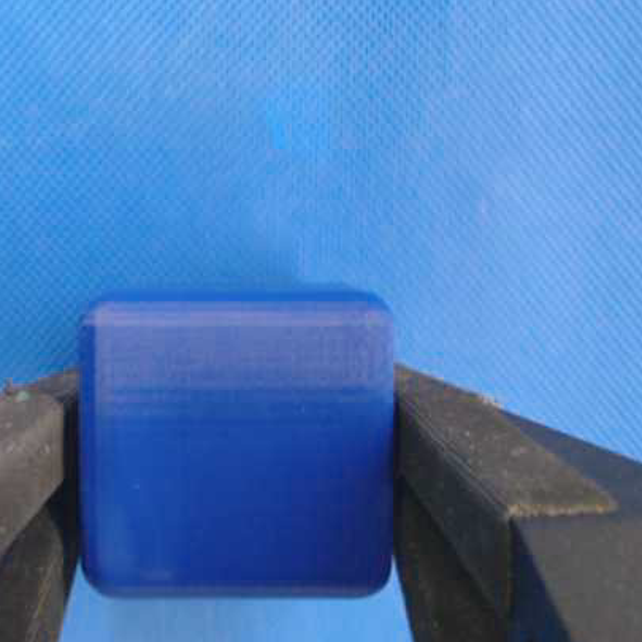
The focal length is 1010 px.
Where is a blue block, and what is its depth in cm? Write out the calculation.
Position in the image: (236, 441)
Edge pixels: (80, 443), (392, 443)
Size in pixels = 392 - 80 = 312 px
Real size: about 4.1 cm
Distance from the camera = focal length * real size / size in pixels = 1010 * 4.1 / 312 = 13.3 cm
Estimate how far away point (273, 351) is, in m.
0.131
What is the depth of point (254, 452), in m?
0.132
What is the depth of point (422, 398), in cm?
13.6
